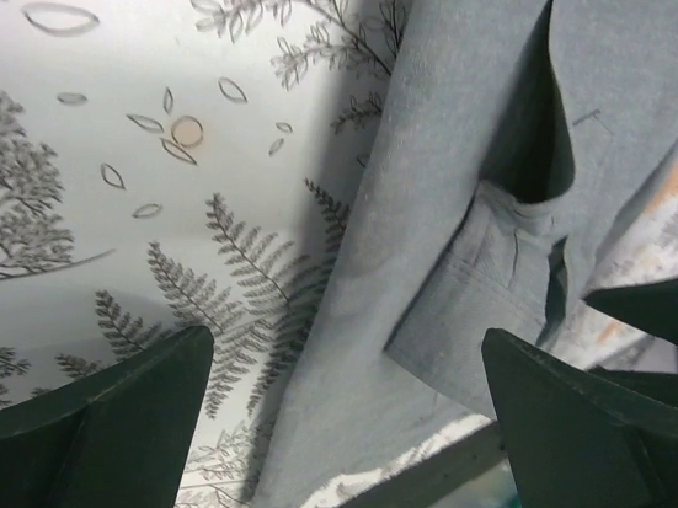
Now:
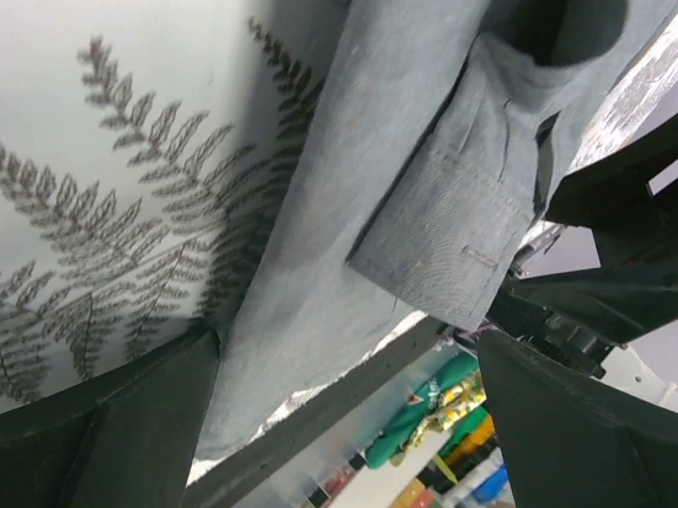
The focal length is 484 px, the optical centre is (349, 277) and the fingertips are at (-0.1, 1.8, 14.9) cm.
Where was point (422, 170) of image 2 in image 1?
[442, 279]
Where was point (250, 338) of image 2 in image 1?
[299, 402]
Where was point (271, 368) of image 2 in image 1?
[318, 437]
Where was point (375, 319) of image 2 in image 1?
[416, 410]
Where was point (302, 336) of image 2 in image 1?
[345, 412]
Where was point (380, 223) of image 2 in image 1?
[410, 320]
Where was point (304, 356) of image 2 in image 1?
[348, 433]
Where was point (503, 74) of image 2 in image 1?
[505, 208]
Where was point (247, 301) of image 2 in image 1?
[298, 369]
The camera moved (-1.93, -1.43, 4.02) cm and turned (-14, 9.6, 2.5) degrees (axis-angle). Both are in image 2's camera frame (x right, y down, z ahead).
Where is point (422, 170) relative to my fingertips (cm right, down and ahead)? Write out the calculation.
In image 1: (442, 279)
Lens distortion: small
With the camera's turn undone = (442, 279) rotated by (14, -9.6, -2.5) degrees = (358, 157)
Parallax in x = 358 − 422 = -64 px
Pixels from centre = 358 − 349 = 9 px
Depth = (focal length × move right − pixels from centre × move ahead) / parallax = (484 × (-1.93) − 9 × 4.02) / (-64) = (-934.12 − 36.18) / (-64) = -970.3 / (-64) = 15.2 cm
Right of the camera = (x − centre x) × depth / focal length = (422 − 349) × 15.2 / 484 = 2.3 cm
Down from the camera = (y − centre y) × depth / focal length = (170 − 277) × 15.2 / 484 = -3.4 cm
From the fingertips = (right, down, depth) − fingertips = (2.3, -3.4, 15.2) − (-0.1, 1.8, 14.9) = (2.4, -5.2, 0.3) cm
Between the fingers? no
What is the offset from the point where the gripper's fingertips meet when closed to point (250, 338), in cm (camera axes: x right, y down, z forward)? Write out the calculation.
In image 1: (299, 402)
Lens distortion: small
With the camera's turn undone = (299, 402) rotated by (14, -9.6, -2.5) degrees = (221, 287)
Parallax in y = 287 − 338 = -51 px
Pixels from centre = 287 − 277 = 10 px
Depth = (focal length × move down − pixels from centre × move ahead) / parallax = (484 × (-1.43) − 10 × 4.02) / (-51) = (-692.12 − 40.2) / (-51) = -732.32 / (-51) = 14.4 cm
Right of the camera = (x − centre x) × depth / focal length = (250 − 349) × 14.4 / 484 = -2.9 cm
Down from the camera = (y − centre y) × depth / focal length = (338 − 277) × 14.4 / 484 = 1.8 cm
From the fingertips = (right, down, depth) − fingertips = (-2.9, 1.8, 14.4) − (-0.1, 1.8, 14.9) = (-2.8, 0.0, -0.5) cm
Between the fingers? maybe
